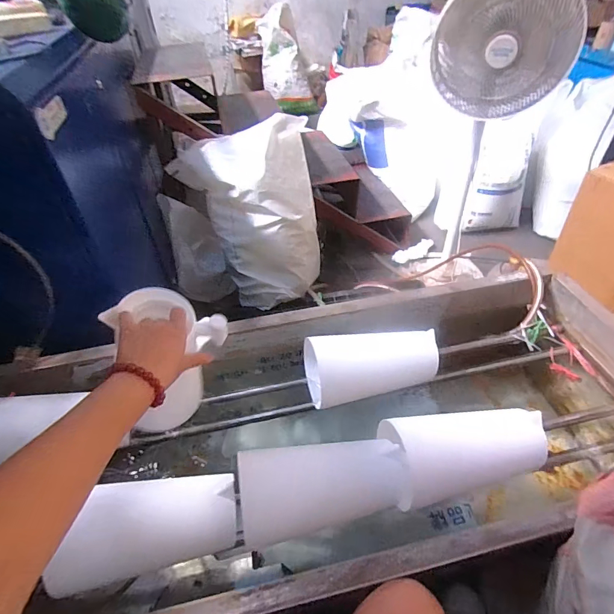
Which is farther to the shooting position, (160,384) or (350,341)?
(350,341)

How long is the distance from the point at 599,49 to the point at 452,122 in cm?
111.5

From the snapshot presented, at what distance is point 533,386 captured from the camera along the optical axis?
986 millimetres

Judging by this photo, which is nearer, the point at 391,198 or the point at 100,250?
the point at 100,250

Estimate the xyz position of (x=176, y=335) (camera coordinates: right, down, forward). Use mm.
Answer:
(-160, 35, 472)

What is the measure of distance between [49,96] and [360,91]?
1542 mm

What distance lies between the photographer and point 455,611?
661 millimetres

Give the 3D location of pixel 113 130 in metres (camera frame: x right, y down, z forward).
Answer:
(-0.480, -0.437, 0.957)

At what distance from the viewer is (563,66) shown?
99.4 cm

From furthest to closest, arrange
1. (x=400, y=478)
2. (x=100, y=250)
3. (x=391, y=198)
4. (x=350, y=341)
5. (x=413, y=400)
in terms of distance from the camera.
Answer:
(x=391, y=198)
(x=413, y=400)
(x=100, y=250)
(x=350, y=341)
(x=400, y=478)

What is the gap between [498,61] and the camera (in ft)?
3.174

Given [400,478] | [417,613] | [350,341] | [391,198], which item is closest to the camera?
[417,613]

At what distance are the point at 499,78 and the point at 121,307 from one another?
1.119 metres

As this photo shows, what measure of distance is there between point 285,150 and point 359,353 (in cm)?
75.7

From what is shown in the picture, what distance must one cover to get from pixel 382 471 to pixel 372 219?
1266mm

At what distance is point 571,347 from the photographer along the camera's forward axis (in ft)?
2.703

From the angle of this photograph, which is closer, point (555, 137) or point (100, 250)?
point (100, 250)

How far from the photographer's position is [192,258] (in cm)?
130.7

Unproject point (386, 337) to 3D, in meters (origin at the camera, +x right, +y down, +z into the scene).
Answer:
(0.149, 0.057, 0.720)

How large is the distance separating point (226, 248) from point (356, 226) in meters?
0.697

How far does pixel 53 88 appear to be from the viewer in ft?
2.165

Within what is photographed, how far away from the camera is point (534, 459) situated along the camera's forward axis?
23.95 inches

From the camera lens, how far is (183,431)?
0.688 meters
